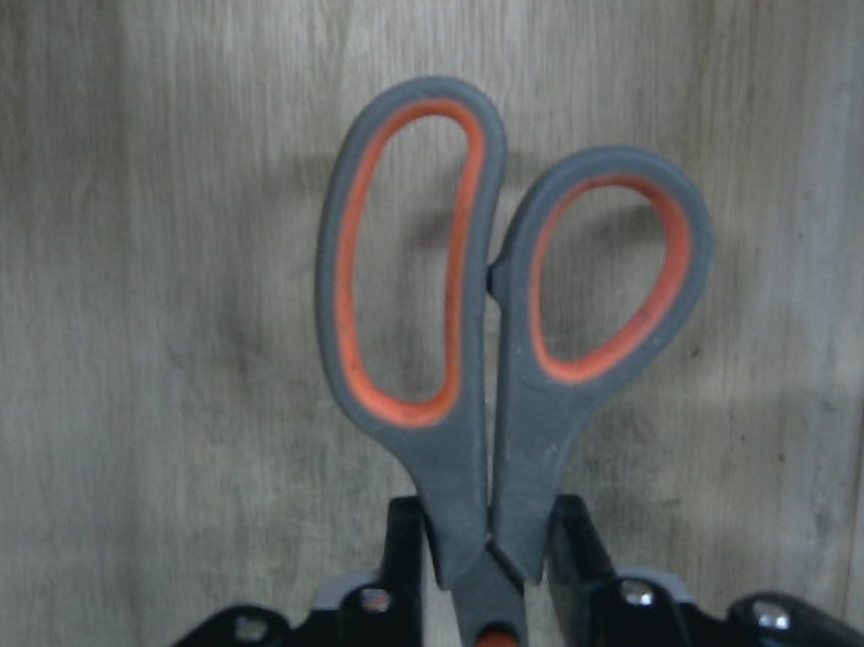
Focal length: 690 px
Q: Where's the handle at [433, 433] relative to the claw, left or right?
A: left
